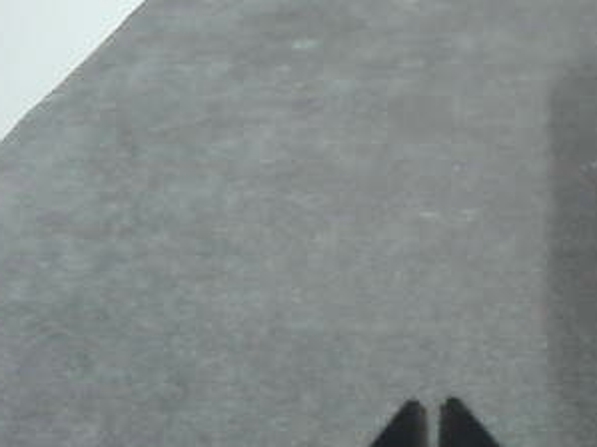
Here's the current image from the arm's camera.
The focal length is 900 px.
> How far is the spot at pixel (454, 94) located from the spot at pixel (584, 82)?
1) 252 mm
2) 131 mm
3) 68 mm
3)
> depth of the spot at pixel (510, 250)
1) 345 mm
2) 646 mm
1)
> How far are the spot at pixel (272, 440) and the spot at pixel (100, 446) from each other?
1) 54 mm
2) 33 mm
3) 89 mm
1)
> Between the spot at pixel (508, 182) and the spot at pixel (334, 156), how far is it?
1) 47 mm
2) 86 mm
2)
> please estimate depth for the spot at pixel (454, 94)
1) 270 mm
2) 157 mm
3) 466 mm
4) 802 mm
3)
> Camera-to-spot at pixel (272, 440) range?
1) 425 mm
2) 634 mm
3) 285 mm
3)
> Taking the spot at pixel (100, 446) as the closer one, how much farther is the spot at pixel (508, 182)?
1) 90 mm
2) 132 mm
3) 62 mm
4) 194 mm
1)
